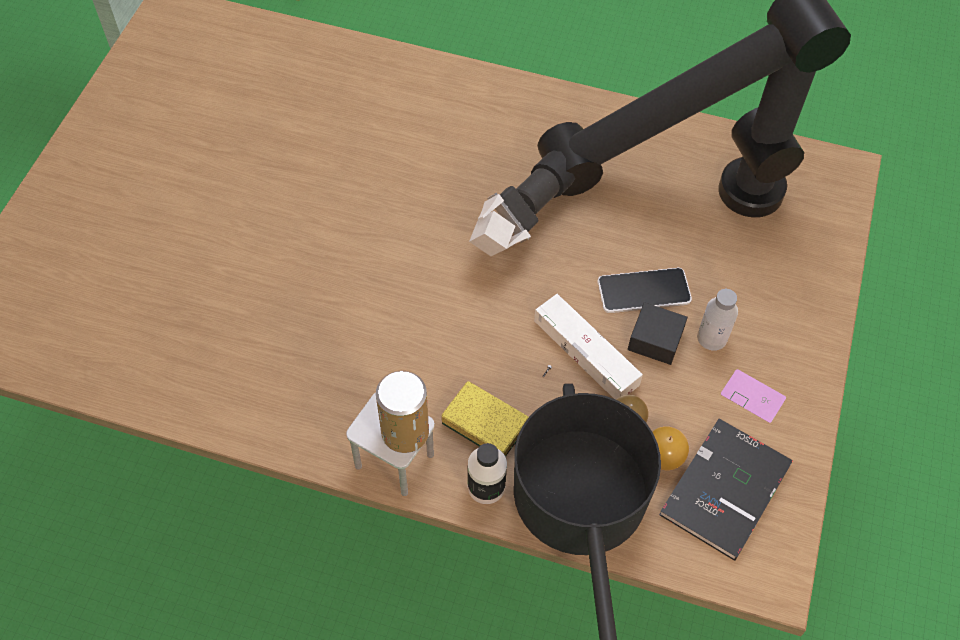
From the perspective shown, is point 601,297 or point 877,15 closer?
point 601,297

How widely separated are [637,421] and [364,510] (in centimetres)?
103.0

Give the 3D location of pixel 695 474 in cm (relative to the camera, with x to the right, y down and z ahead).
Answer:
(31.2, 22.4, 163.1)

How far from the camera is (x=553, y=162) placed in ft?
6.033

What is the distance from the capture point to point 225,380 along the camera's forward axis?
172.1 centimetres

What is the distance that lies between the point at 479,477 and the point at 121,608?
1143 millimetres

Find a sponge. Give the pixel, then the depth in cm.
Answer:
(483,418), 166.1 cm

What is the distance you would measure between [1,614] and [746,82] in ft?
5.927

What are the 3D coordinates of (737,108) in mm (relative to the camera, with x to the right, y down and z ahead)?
(703, -578, 3073)

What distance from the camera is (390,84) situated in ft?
6.703

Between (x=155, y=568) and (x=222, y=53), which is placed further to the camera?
(x=155, y=568)

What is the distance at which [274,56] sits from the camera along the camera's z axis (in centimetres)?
207.6

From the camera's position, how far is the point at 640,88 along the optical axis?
10.195 feet

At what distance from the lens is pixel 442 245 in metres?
1.857

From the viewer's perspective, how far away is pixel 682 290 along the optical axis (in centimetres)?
180.6

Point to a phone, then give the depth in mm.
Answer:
[644,290], 1805 mm

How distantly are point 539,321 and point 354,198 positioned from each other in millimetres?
396

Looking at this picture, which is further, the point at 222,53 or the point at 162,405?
the point at 222,53

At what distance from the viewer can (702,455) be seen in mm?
1647
